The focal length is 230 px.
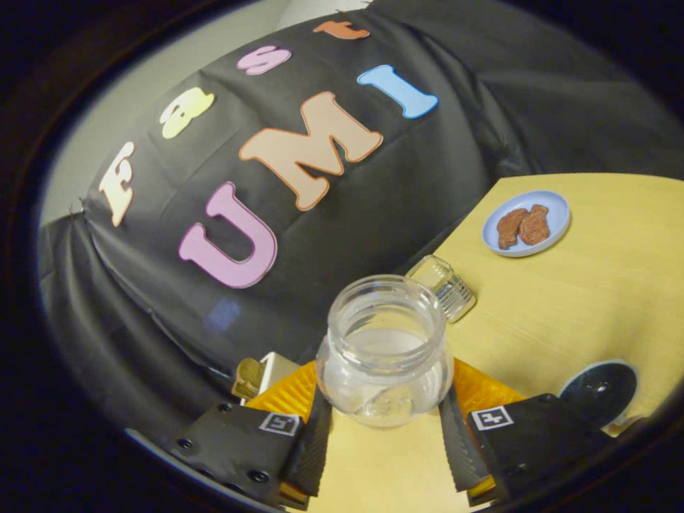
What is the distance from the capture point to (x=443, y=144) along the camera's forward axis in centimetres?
70.7

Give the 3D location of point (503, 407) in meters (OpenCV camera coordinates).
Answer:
(0.058, 0.068, 0.054)

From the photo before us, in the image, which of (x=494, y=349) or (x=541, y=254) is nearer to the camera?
(x=494, y=349)

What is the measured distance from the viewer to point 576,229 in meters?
0.259

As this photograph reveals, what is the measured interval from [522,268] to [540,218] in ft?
0.466

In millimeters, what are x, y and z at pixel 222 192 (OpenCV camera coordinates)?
(-384, -227, 644)

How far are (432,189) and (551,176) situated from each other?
408 mm

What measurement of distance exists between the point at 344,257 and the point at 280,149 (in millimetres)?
446

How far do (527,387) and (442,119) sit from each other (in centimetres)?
97.0

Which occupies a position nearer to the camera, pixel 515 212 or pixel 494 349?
pixel 494 349

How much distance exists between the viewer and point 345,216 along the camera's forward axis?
2.304 ft

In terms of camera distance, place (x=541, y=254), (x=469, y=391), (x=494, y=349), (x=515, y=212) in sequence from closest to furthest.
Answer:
(x=469, y=391), (x=494, y=349), (x=541, y=254), (x=515, y=212)

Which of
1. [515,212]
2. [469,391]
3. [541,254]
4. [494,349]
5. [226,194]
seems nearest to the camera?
[469,391]

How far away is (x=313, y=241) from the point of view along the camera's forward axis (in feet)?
2.297

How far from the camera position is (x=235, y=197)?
0.652m

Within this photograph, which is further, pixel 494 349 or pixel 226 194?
pixel 226 194

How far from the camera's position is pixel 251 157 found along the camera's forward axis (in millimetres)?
639

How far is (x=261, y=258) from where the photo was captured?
0.689 meters

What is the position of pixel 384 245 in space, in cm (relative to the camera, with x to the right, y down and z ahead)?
(13.2, -4.0, 72.4)

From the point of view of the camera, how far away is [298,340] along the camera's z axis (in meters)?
0.725

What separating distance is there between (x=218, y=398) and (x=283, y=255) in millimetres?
641

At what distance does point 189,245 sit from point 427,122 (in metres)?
0.959

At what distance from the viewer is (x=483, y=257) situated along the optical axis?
0.432 meters
